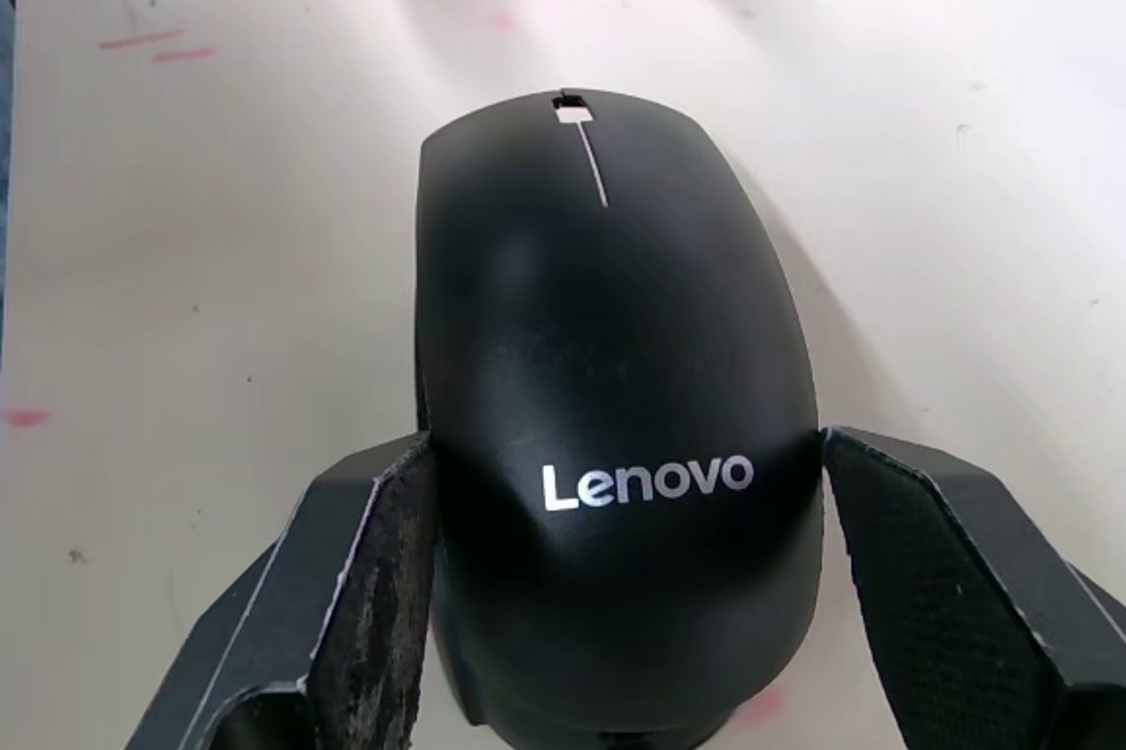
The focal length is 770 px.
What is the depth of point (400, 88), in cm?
20.3
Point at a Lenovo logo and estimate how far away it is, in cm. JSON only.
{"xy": [600, 489], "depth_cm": 9.5}
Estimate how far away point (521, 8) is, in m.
0.222
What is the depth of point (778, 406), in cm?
10.7
